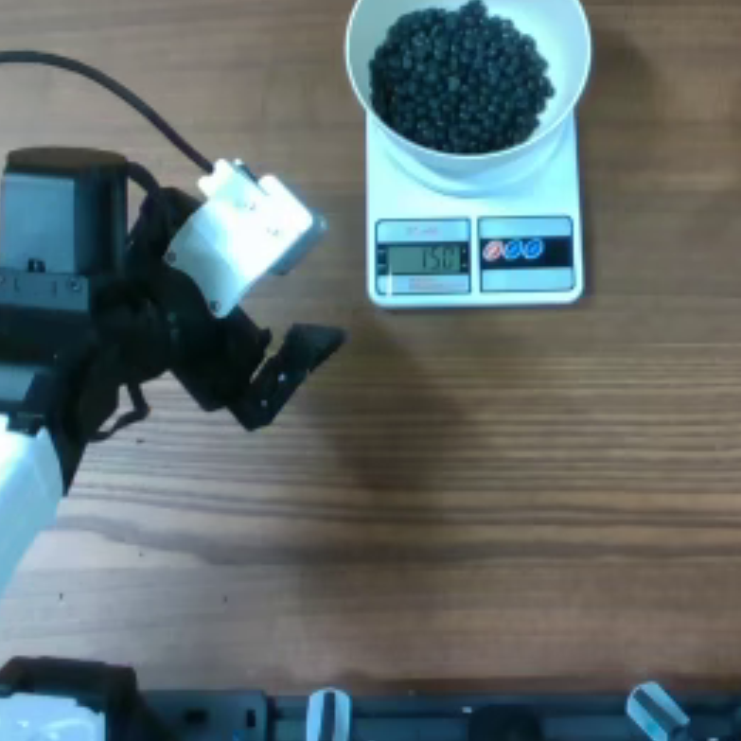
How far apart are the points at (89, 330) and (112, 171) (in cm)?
7.8
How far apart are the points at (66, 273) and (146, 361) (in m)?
0.083
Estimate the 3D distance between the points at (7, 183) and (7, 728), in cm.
26.7
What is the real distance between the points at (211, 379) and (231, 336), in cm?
3.1
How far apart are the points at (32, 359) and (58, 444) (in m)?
0.039
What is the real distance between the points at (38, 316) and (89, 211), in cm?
5.5
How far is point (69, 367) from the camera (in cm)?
57.0
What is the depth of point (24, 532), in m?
0.544
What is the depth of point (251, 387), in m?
0.737
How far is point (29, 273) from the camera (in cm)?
61.1
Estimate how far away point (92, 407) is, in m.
0.585
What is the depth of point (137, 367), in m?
0.672
